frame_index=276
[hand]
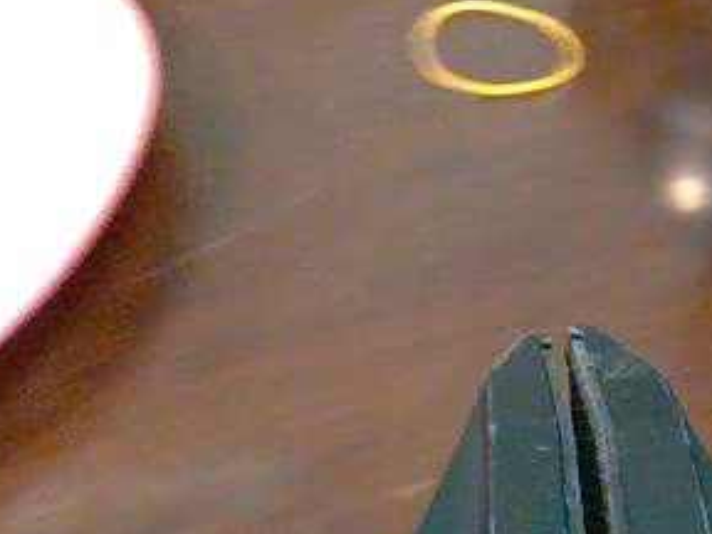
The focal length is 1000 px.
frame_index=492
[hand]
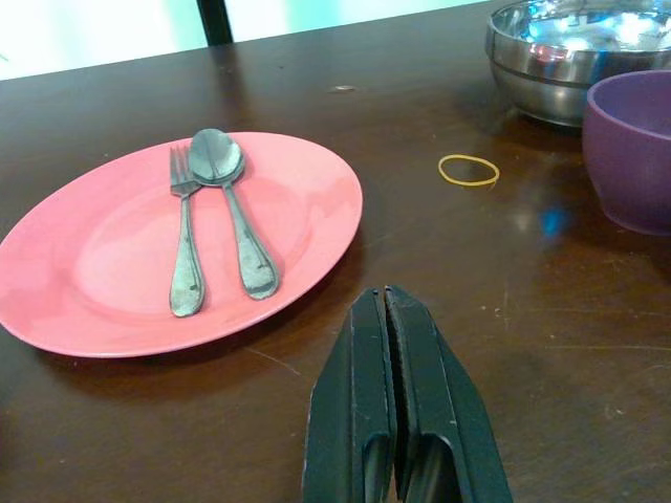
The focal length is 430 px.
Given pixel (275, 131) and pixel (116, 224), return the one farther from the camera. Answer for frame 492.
Pixel (275, 131) lies farther out.
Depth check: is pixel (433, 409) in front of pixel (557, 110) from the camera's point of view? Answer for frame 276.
yes
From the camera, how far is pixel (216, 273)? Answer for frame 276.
About 8.4 inches from the camera.
